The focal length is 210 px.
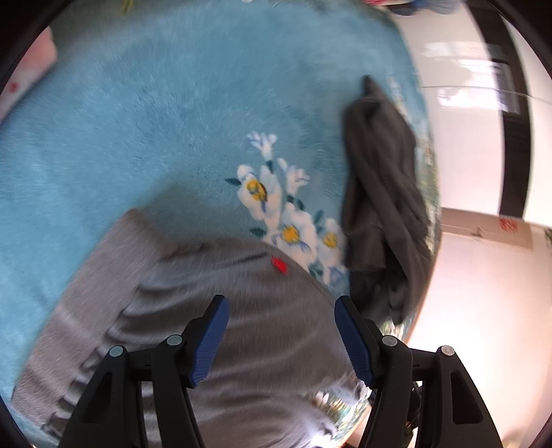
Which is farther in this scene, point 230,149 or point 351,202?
point 351,202

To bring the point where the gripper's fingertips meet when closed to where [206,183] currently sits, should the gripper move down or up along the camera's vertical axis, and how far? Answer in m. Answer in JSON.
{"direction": "up", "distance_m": 0.079}

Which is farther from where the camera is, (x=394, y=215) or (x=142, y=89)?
(x=394, y=215)

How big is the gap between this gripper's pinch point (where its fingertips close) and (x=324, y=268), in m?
0.169

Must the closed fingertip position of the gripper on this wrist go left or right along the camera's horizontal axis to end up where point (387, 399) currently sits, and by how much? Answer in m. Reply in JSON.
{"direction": "right", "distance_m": 0.033}

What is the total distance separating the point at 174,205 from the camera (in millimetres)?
146

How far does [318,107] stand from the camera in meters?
0.235

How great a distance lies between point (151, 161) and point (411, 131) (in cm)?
50.8

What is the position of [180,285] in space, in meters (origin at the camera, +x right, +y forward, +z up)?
(-0.076, 0.151, -0.037)

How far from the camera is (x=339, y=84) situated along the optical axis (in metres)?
0.262

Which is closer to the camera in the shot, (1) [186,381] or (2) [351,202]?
(1) [186,381]

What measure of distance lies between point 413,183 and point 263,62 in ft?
1.030

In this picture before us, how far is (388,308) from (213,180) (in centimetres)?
31.0

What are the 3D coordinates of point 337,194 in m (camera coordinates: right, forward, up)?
(0.083, 0.284, 0.061)

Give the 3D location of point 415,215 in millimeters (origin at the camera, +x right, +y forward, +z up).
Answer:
(224, 293, 37)

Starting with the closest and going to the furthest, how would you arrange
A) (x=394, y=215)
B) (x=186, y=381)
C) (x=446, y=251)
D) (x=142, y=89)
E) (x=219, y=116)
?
1. (x=186, y=381)
2. (x=142, y=89)
3. (x=219, y=116)
4. (x=394, y=215)
5. (x=446, y=251)

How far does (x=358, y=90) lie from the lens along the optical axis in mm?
298

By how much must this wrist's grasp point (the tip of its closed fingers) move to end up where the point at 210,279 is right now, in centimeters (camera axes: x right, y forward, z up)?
(-5.5, 3.6, 0.1)

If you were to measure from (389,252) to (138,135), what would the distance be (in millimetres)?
330

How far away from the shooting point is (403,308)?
0.274m

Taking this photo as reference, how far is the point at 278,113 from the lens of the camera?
197 mm

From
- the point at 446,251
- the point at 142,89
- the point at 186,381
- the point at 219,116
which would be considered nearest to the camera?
the point at 186,381

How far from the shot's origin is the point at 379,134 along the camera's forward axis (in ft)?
0.864

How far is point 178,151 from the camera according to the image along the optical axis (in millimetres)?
139

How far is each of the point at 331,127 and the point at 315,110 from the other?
0.039m

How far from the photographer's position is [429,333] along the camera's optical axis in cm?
112.2

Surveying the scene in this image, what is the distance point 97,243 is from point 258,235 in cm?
14.5
